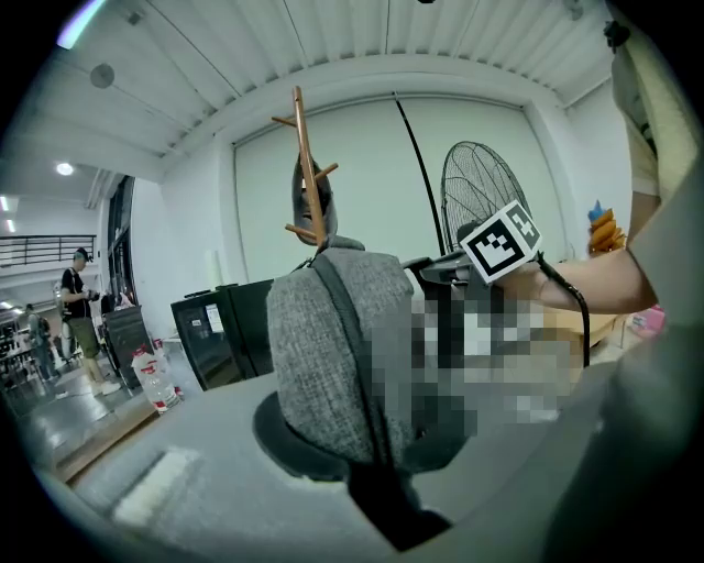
> Say the depth of the spot at 325,188. (in cm)
47.5cm
> how far away is the spot at 237,315 from the spot at 325,188
(in cm)
56.4cm
> Quick one: depth of the spot at 237,315 in cm?
55.8cm
> which is deeper the spot at 253,368 or the spot at 255,262
the spot at 255,262
> Need depth of the spot at 417,236 from the camera. (in cm)
127.4cm
> From the camera, how far is the spot at 255,223 in cm?
136.4cm
> Report the depth value at the spot at 318,173. (in cm)
45.3cm
